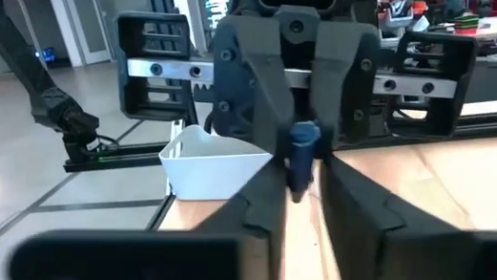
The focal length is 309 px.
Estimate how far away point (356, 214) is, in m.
0.069
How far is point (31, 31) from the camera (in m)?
4.563
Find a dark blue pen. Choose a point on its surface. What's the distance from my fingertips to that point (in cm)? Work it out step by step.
Where the fingertips would meet: at (301, 166), depth ~ 10.9 cm
Dark blue pen: at (299, 146), depth ~ 9.9 cm
Ahead = object depth - fingertip depth = 9.9 - 10.9 = -1.0 cm
Right of the fingertips ~ -0.1 cm
Down from the fingertips ~ -0.8 cm
Total distance = sqrt(ahead**2 + right**2 + down**2) = sqrt((-1.0)**2 + (-0.1)**2 + (-0.8)**2) = 1.3 cm
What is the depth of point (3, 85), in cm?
520.1
